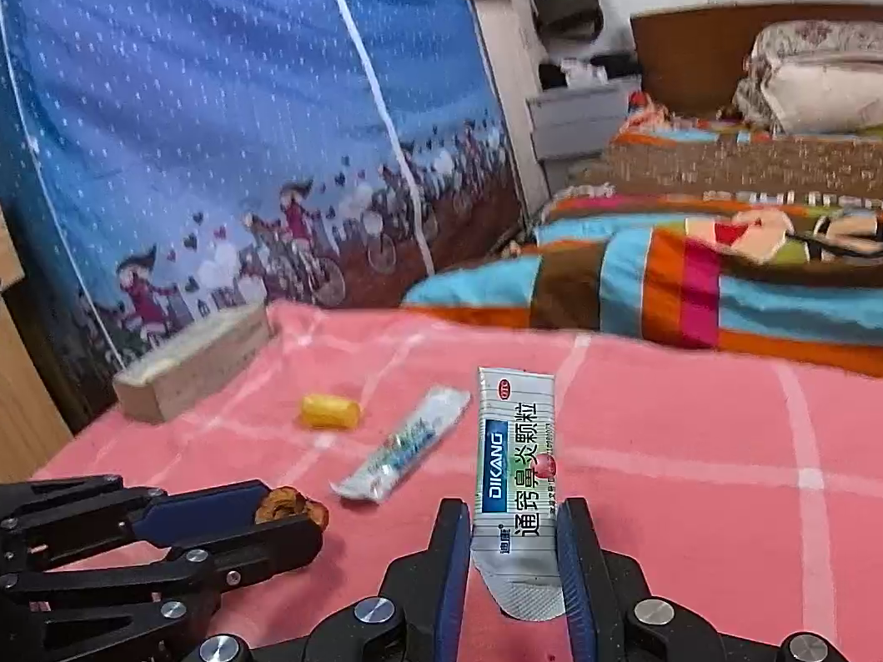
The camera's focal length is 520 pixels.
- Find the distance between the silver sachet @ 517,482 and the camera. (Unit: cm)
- 12.9 cm
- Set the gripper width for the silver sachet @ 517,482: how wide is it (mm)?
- 21 mm
